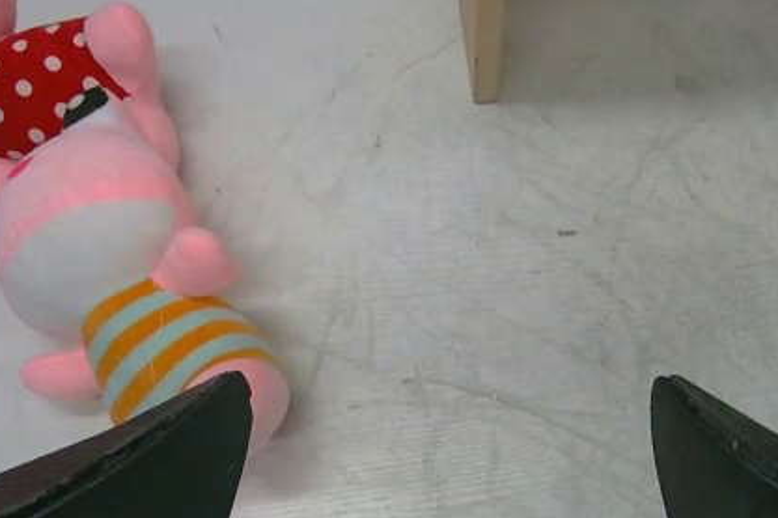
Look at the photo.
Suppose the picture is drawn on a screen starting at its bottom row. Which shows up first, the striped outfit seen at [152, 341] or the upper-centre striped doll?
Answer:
the striped outfit
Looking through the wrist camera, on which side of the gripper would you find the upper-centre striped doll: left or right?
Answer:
left
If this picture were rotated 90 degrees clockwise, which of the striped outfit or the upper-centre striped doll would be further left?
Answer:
the striped outfit
